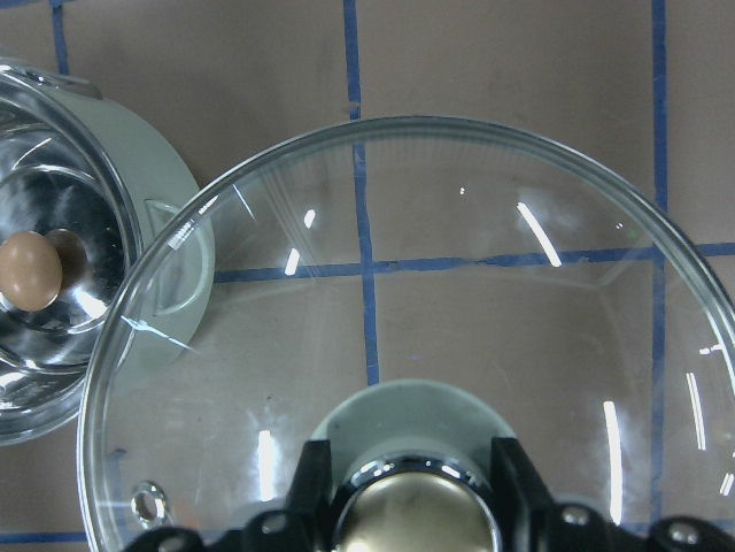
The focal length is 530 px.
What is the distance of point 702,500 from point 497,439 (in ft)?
1.298

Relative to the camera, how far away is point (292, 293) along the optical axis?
44.9 cm

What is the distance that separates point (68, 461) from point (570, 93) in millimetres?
535

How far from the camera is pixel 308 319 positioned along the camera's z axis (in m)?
0.451

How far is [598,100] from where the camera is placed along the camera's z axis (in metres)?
0.412

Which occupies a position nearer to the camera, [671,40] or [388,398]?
[388,398]

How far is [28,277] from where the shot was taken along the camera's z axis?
38.6 cm

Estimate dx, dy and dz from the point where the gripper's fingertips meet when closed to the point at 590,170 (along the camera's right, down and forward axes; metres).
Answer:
(0.073, -0.098, 0.045)

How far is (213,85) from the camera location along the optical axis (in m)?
0.433

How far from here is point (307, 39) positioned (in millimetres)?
423

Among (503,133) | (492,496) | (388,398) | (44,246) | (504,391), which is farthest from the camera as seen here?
(504,391)

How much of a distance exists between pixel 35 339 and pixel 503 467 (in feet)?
1.359

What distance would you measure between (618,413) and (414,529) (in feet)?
1.216

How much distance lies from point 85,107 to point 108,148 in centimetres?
4.1

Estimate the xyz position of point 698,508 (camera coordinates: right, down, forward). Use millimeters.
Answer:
(271, 192, 437)

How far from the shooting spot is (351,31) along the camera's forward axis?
1.375 feet

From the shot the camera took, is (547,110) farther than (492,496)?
Yes

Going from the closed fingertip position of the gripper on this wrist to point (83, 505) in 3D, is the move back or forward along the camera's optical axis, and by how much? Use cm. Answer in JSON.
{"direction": "forward", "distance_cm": 4.7}

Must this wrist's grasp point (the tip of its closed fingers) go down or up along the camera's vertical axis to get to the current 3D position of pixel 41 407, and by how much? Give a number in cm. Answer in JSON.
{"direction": "down", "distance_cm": 3.3}

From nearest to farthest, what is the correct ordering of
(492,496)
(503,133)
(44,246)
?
1. (492,496)
2. (503,133)
3. (44,246)

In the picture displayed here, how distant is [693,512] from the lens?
437mm

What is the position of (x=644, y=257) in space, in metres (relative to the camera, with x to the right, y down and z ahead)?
(0.218, -0.015, 0.423)

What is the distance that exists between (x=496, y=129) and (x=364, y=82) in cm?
24.1

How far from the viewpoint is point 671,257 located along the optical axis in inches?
7.98

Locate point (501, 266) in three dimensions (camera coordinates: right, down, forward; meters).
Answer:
(0.106, -0.008, 0.433)

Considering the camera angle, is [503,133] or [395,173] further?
[395,173]

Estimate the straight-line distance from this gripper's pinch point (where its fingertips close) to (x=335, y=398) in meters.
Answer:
0.303
